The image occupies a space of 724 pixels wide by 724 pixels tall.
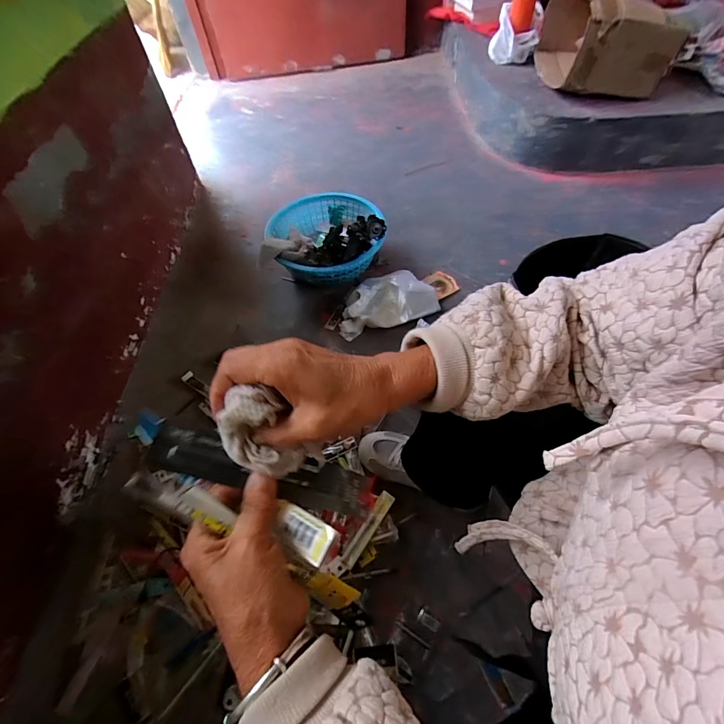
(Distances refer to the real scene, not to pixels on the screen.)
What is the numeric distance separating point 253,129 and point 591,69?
1256mm

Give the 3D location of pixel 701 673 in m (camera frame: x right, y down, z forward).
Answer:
(0.111, 0.102, 0.124)

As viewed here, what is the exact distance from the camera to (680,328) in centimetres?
21.8

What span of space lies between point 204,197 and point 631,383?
1.422 m

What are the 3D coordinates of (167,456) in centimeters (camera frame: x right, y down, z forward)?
(-13.5, 6.6, 26.4)

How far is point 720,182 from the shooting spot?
4.103 feet

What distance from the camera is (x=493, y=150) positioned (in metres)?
1.419

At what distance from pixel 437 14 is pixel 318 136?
96.4cm

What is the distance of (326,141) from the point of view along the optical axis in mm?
1552

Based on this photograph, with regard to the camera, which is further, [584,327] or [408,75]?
[408,75]

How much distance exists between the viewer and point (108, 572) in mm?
702

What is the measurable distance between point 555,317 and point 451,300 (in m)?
0.759

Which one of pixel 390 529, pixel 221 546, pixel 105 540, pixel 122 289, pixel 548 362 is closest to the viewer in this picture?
pixel 221 546

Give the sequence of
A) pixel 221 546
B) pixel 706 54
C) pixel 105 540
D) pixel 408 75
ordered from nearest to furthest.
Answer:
1. pixel 221 546
2. pixel 105 540
3. pixel 706 54
4. pixel 408 75

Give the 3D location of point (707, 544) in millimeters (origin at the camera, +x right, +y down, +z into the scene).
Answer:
(132, 70, 146)

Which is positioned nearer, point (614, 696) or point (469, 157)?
point (614, 696)

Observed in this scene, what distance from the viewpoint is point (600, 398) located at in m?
0.302

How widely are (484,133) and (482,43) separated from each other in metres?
0.505

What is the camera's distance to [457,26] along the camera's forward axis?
5.362ft

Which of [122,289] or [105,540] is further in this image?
[122,289]

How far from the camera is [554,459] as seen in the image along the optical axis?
7.89 inches

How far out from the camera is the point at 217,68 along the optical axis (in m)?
1.896

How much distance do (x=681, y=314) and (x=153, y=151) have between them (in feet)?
4.248
